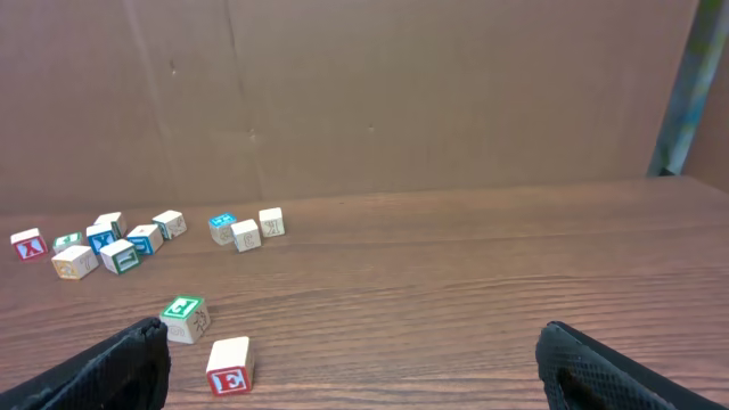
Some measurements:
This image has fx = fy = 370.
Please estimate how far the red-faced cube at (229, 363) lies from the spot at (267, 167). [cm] 38.2 cm
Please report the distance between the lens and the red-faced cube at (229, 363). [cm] 28.7 cm
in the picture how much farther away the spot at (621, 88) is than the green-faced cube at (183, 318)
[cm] 22.4 cm
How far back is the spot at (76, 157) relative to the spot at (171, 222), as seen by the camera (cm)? 8.7 cm
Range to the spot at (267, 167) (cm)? 61.6 cm
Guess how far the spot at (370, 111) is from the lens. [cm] 57.6 cm
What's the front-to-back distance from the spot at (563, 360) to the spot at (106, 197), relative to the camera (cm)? 56.0 cm
